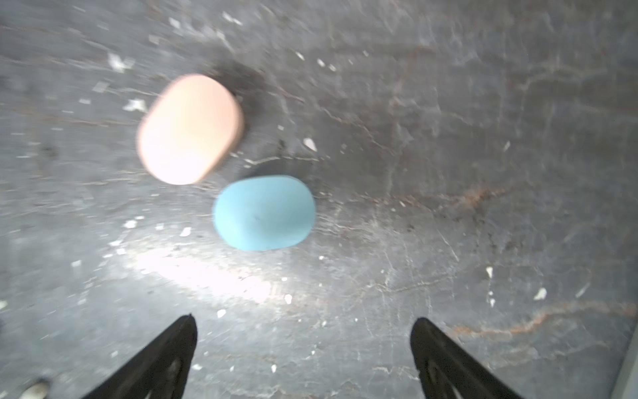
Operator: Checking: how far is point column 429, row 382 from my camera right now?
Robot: 3.1 inches
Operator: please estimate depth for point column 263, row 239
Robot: 5.2 inches
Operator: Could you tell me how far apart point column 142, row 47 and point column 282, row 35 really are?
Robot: 3.3 inches
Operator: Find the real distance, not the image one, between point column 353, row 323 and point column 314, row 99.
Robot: 6.0 inches
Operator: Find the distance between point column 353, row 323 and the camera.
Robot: 6.7 inches
